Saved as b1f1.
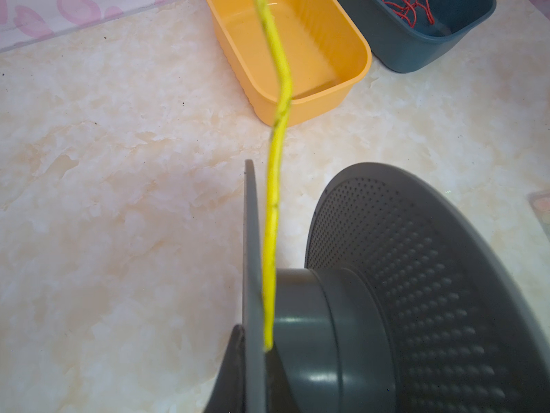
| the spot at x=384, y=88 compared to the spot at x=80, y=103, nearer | The spot at x=80, y=103 |
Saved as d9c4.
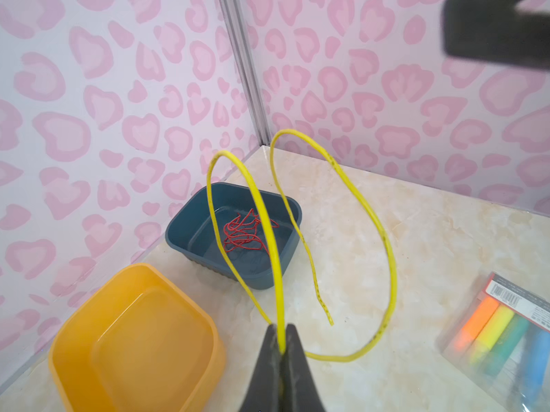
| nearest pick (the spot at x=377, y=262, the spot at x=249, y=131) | The spot at x=377, y=262 |
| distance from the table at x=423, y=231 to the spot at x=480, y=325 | 150 millimeters |
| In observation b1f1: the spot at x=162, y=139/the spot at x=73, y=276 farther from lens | The spot at x=162, y=139 |
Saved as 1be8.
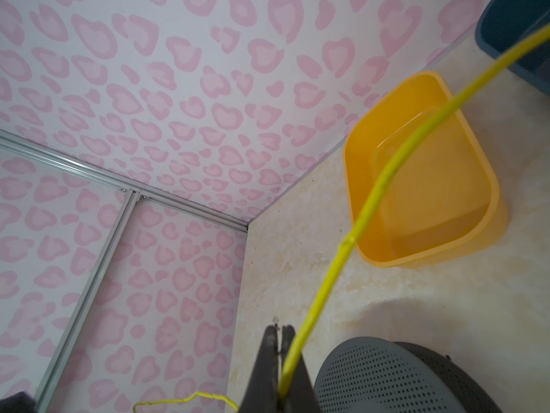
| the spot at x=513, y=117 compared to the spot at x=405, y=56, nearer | The spot at x=513, y=117 |
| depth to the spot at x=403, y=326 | 293 millimeters |
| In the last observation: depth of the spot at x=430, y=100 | 339 millimeters |
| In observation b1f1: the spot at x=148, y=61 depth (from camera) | 341 millimeters |
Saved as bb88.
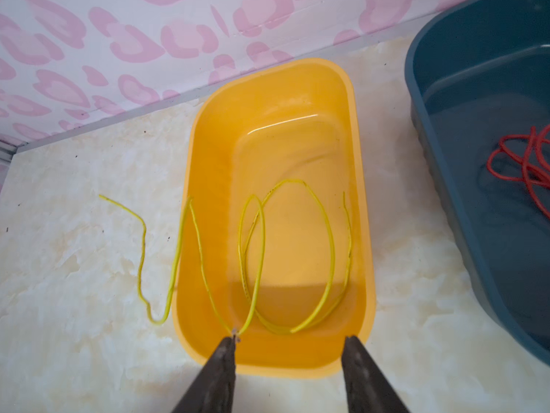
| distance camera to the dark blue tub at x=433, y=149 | 163 millimeters |
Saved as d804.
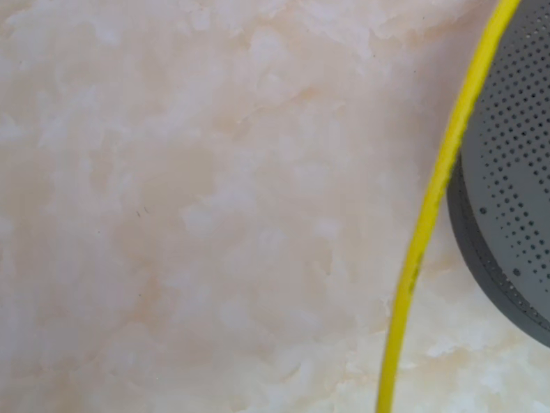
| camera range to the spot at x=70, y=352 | 308 millimeters |
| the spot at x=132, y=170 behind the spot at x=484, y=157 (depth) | 120 millimeters |
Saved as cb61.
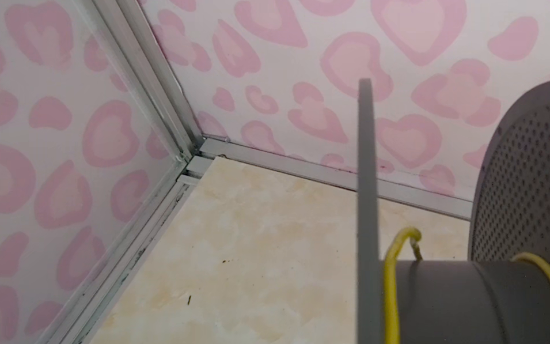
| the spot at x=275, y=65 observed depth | 397 millimeters |
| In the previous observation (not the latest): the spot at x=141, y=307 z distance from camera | 304 millimeters |
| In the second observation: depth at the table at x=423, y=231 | 397 millimeters |
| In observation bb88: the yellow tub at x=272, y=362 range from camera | 175 millimeters |
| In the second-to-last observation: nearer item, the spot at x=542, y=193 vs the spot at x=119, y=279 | The spot at x=542, y=193 |
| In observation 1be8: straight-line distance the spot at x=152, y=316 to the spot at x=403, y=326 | 661 millimeters |
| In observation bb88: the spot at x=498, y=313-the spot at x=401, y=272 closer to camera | The spot at x=498, y=313 |
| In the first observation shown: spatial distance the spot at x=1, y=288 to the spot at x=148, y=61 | 339 millimeters |
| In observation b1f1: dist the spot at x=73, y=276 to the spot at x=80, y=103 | 231 millimeters |
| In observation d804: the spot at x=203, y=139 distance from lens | 320 millimeters |
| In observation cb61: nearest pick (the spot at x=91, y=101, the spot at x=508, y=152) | The spot at x=508, y=152 |
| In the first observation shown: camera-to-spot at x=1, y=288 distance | 228 millimeters |
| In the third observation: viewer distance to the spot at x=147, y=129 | 594 millimeters |
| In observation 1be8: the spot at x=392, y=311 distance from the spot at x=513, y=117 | 262 millimeters |
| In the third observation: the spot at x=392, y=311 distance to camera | 310 millimeters |
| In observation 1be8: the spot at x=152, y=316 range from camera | 671 millimeters |
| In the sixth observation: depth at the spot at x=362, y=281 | 71 millimeters |
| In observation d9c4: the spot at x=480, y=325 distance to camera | 284 millimeters |
